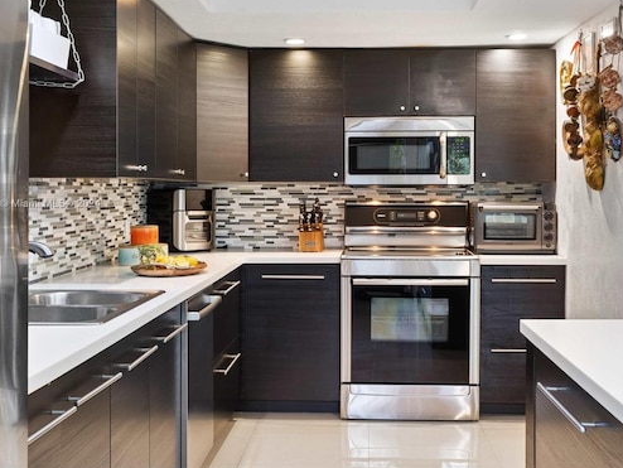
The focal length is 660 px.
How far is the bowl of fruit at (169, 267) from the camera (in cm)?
295.9
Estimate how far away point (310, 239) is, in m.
4.086
